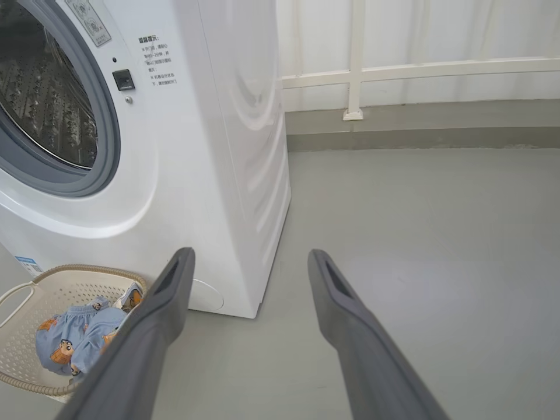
which is deeper pixel (300, 274) or the white railing at (353, 76)
white railing at (353, 76)
What's the z-distance of pixel (497, 224) from the camera in cm? Number only.
71.9
Need depth of pixel (437, 257) from the camera. Use cm. Number only.
65.9
Where along the depth axis is pixel (276, 37), counting from the camera in cm? Number only.
57.3
